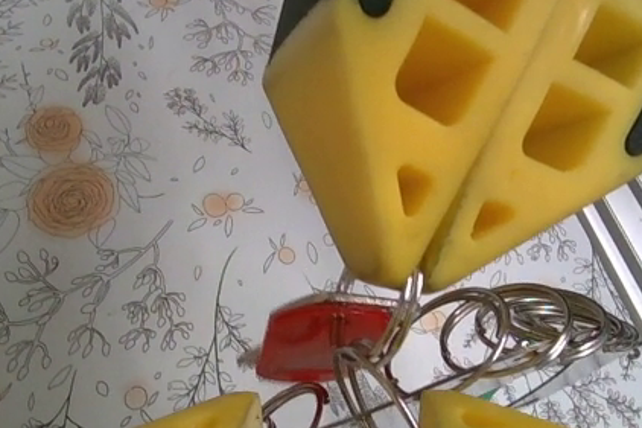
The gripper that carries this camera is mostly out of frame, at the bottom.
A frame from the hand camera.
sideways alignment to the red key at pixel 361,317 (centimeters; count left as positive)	-0.3
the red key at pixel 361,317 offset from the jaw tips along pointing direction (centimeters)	1.3
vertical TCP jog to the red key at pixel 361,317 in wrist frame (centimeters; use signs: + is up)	1.0
